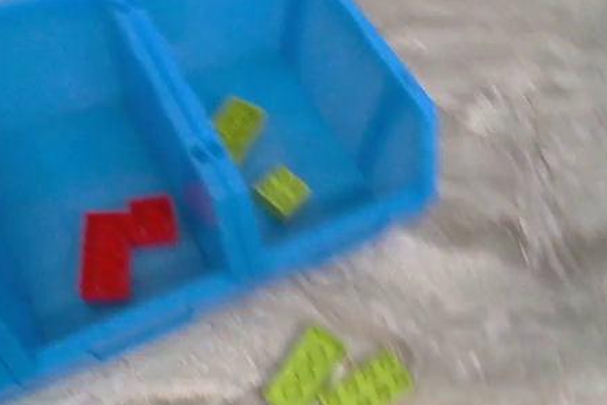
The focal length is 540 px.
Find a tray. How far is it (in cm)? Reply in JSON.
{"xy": [393, 83], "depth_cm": 36.9}
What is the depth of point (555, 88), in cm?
53.0
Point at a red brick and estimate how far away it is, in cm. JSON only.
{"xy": [119, 245], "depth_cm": 38.8}
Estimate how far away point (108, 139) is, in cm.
44.9
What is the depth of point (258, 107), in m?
0.45
